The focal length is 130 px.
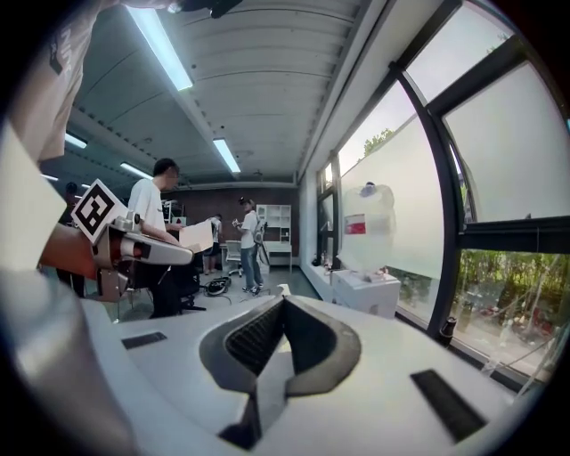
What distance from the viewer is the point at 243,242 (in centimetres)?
232.4

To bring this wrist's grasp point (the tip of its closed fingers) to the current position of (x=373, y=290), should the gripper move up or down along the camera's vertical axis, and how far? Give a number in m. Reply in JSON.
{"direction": "down", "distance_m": 0.227}

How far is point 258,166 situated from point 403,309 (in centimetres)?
382.9

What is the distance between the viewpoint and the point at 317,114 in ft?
5.462

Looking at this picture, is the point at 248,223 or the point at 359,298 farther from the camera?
the point at 248,223

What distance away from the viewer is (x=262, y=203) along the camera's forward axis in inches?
156.62

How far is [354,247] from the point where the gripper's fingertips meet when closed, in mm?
626

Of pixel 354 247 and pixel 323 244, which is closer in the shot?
pixel 354 247

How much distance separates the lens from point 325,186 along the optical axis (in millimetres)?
2883

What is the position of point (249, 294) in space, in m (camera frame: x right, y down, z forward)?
(-0.674, 1.130, 2.186)

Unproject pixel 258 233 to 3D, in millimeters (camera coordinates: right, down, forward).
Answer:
(-529, 71, 2378)

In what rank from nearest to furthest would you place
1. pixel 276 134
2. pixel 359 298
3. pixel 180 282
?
pixel 359 298
pixel 180 282
pixel 276 134

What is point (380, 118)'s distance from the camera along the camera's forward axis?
3.361 ft

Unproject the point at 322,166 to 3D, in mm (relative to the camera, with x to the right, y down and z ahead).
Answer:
(768, -1421, 2792)

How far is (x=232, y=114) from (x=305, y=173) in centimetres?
210.5

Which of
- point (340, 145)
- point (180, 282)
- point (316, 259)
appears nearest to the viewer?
point (180, 282)

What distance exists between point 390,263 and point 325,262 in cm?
164.8

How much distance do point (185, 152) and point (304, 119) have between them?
259.4 centimetres

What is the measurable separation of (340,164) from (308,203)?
1.173 meters

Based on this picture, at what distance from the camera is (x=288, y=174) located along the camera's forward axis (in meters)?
3.821

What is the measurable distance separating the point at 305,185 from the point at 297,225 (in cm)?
123.8

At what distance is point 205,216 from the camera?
385.4 centimetres

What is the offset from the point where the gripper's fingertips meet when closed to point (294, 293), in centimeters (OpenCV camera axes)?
(11.5, 108.9, 218.2)

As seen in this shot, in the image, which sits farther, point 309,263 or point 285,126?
point 309,263

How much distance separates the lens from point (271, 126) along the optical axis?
1.933 m

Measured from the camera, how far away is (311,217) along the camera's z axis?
3053mm

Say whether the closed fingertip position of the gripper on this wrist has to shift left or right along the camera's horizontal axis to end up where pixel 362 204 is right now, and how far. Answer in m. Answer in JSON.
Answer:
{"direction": "right", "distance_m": 0.367}
